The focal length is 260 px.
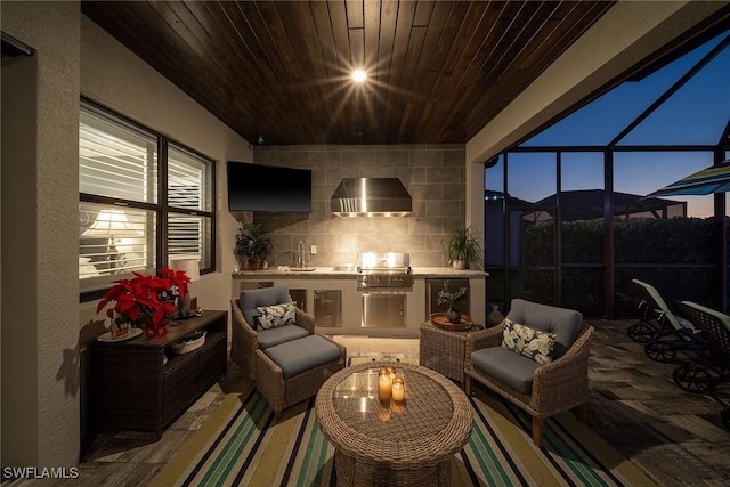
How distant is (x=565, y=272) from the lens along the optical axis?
4516 millimetres

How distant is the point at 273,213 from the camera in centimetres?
461

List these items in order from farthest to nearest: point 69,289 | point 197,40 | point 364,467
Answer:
point 197,40
point 69,289
point 364,467

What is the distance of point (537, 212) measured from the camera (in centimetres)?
450

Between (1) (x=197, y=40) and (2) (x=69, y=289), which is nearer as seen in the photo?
(2) (x=69, y=289)

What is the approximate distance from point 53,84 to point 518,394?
364cm

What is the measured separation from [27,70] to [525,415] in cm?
406

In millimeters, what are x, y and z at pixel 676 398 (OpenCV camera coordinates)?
(2817, 1401, 2354)

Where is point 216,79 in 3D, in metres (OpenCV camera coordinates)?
(-1.48, -1.63, 2.59)

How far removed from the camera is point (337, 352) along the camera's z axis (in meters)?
2.42

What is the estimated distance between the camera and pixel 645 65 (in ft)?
5.80

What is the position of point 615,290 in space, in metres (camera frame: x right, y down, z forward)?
(4.31, 0.81, 4.49)

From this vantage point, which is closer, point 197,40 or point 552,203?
point 197,40

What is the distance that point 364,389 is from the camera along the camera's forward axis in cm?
175

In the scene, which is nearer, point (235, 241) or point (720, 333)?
point (720, 333)

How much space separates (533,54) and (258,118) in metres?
3.14

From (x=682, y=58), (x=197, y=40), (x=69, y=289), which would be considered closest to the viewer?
(x=69, y=289)

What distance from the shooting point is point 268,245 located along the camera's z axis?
14.2 ft

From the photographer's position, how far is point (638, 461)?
5.58ft

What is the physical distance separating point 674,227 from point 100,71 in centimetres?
767

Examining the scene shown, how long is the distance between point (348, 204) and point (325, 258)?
42.5 inches

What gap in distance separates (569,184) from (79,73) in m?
5.97

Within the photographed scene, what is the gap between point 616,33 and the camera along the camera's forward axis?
5.53ft
